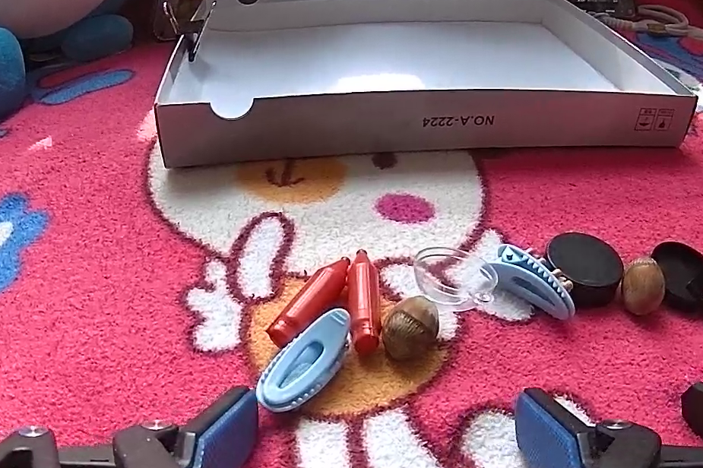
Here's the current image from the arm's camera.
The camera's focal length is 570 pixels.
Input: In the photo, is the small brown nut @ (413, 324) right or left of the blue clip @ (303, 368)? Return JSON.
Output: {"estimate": "right"}
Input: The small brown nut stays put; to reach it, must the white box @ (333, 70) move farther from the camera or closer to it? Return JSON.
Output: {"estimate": "closer"}
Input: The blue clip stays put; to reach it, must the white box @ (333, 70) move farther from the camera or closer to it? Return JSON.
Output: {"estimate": "closer"}
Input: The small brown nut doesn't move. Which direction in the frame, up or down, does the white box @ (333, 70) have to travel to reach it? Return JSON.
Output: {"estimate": "down"}
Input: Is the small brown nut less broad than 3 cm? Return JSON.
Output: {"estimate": true}
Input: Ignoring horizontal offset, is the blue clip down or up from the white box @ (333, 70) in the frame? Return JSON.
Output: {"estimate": "down"}
